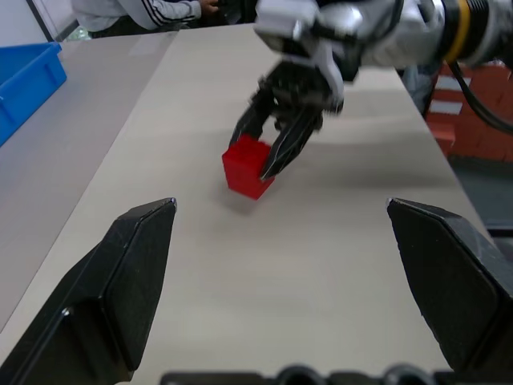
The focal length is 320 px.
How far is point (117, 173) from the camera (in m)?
0.354
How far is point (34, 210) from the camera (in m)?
0.327
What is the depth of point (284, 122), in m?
0.299
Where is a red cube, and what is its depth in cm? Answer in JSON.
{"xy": [248, 165], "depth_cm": 26.7}
